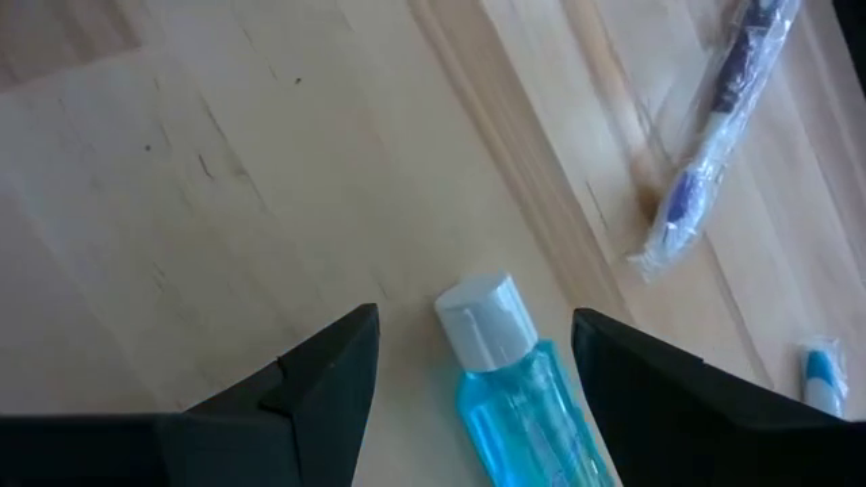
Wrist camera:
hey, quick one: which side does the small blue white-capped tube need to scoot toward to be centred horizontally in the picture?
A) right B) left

B

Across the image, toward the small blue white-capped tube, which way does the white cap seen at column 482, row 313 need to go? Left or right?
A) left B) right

B

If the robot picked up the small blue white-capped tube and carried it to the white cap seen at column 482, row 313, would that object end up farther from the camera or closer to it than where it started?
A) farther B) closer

B

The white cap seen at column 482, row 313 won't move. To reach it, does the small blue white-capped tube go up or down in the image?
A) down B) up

B

